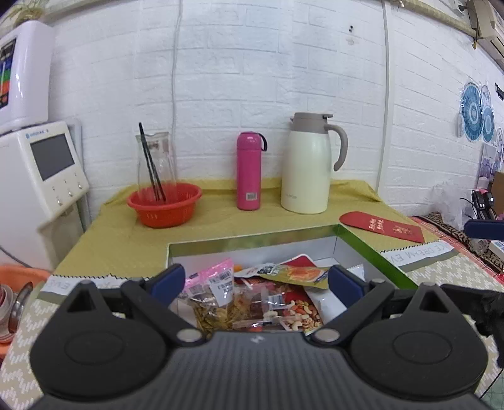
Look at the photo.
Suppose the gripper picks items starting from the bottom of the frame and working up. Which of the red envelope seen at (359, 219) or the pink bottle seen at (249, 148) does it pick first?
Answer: The red envelope
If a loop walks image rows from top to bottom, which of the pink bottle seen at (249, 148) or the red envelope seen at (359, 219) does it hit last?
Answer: The red envelope
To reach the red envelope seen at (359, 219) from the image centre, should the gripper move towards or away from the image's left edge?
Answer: Away from
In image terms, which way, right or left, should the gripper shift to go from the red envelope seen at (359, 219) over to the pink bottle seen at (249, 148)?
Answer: Left
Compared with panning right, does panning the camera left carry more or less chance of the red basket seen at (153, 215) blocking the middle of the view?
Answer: More
